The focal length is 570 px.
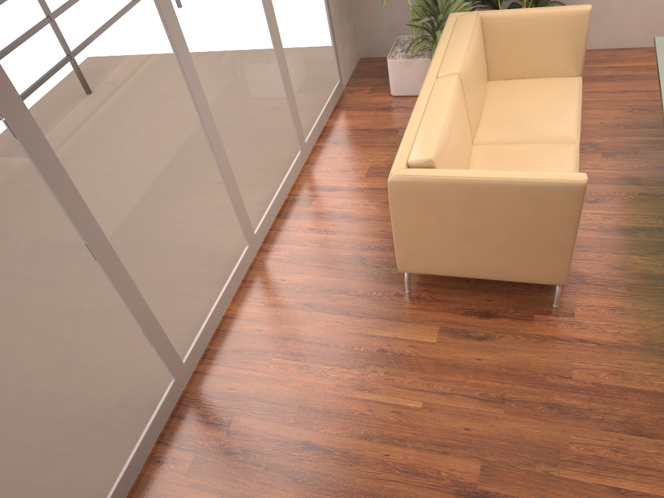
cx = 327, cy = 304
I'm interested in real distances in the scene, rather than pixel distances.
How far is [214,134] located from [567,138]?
1.98 meters

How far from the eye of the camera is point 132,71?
2.42 m

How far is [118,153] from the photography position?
239 centimetres

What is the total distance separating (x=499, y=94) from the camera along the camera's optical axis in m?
3.69

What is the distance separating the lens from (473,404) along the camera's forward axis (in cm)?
269

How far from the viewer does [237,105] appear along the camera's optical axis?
10.7 feet

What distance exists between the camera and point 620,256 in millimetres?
3134

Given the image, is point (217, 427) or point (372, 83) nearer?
point (217, 427)

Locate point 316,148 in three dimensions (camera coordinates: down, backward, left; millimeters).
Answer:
(-1198, -4401, 84)

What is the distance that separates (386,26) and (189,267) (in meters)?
3.27

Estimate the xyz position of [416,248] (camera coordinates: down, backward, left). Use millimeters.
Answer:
(-288, -2949, -458)

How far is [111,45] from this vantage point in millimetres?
2289

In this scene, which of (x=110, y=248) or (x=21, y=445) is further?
(x=110, y=248)

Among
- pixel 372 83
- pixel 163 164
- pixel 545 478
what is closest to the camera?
pixel 545 478

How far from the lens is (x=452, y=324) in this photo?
119 inches

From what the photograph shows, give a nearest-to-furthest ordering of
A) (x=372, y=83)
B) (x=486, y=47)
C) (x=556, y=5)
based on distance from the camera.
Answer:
1. (x=486, y=47)
2. (x=556, y=5)
3. (x=372, y=83)

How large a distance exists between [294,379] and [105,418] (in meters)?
0.94

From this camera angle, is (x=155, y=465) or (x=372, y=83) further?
(x=372, y=83)

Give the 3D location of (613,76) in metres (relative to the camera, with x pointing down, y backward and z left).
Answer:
(-1.72, -4.33, -2.17)

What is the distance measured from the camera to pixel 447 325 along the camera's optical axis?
303cm

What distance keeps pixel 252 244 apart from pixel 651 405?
2340mm

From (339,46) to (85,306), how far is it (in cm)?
343

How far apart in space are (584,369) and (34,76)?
2.58 m
